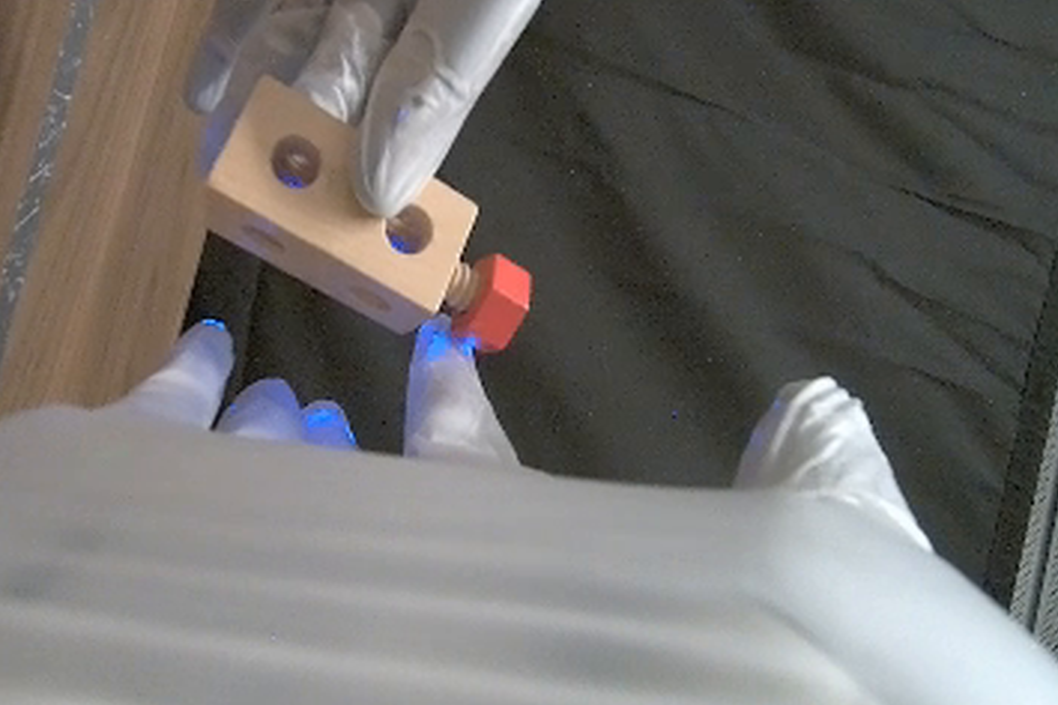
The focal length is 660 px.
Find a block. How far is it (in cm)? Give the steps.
Position in the image: (333, 213)
Opposite edges: (225, 145), (452, 272)
Span in the image = √((452 − 225)² + (272 − 145)²) = 260 px
Physical span ≈ 6.2 cm
Distance from the camera = focal length × physical span ÷ span in the image = 660 × 6.2 ÷ 260 = 15.7 cm
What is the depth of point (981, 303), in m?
0.65
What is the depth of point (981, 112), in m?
0.65
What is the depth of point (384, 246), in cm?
16.5
